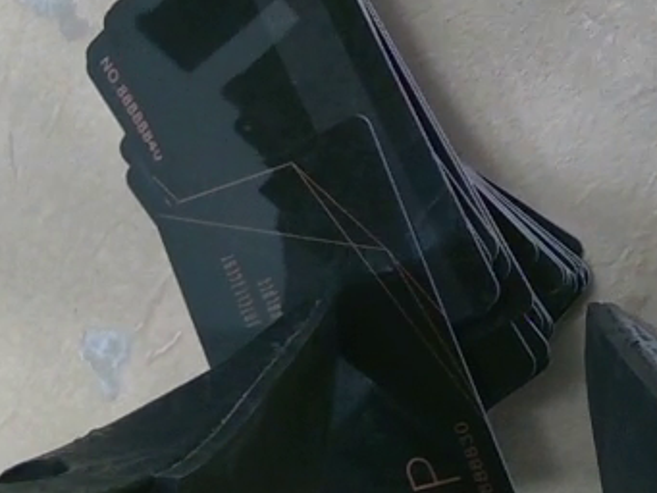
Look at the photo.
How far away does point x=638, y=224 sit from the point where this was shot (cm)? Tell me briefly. From where the picture was taken, point x=638, y=224 is about 14.3 centimetres away.
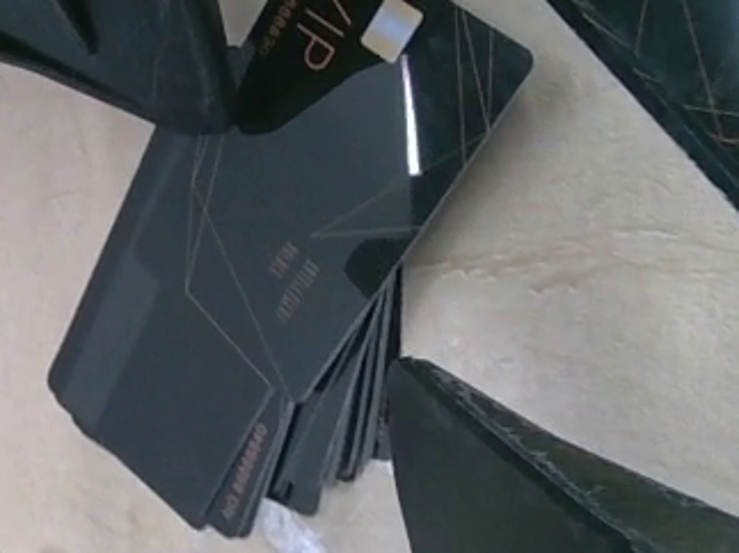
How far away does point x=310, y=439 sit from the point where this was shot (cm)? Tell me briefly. From where the picture was taken, point x=310, y=439 is about 21.9 centimetres away.
